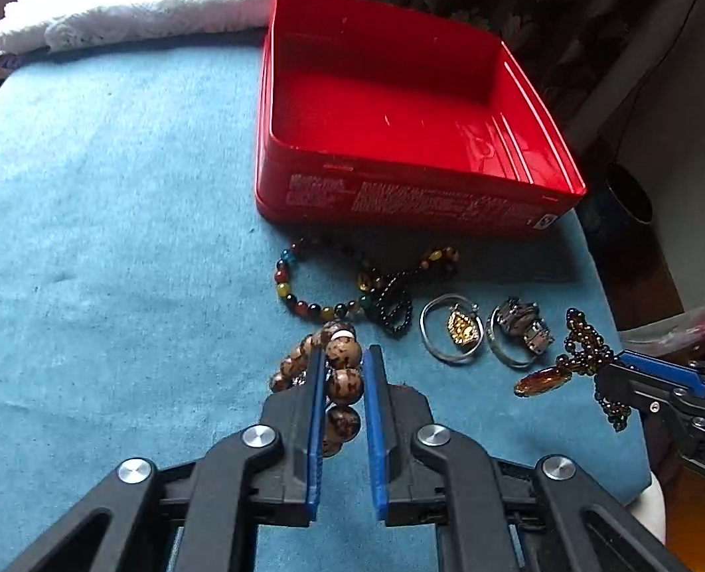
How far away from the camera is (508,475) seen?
71mm

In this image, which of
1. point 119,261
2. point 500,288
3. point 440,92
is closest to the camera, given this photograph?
point 119,261

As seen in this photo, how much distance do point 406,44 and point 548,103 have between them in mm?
1012

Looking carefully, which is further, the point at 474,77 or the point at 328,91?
the point at 474,77

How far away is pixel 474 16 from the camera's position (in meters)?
0.924

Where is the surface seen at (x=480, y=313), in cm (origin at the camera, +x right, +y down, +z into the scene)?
(9.1, 2.0, 27.9)

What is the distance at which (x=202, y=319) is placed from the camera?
0.729ft

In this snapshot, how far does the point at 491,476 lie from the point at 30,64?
1.525ft

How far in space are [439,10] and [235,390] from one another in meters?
1.072

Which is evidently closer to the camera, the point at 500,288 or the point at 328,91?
the point at 500,288

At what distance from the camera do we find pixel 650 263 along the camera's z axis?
3.429 ft

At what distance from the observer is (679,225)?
0.954m

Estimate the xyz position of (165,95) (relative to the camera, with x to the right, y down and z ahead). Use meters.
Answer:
(-0.156, -0.156, 0.286)

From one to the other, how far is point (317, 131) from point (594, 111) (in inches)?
42.90

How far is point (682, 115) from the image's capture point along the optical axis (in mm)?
855

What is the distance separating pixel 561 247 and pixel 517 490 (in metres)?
0.322

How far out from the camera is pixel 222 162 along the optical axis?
10.76 inches

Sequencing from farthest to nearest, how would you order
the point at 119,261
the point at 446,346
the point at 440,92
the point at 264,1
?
the point at 440,92
the point at 264,1
the point at 446,346
the point at 119,261

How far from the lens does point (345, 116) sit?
1.087ft

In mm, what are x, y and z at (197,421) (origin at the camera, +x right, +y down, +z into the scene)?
(-81, 73, 197)

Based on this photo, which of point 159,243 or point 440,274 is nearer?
point 159,243

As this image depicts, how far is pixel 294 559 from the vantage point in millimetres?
176

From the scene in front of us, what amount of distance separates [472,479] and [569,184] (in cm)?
30.4
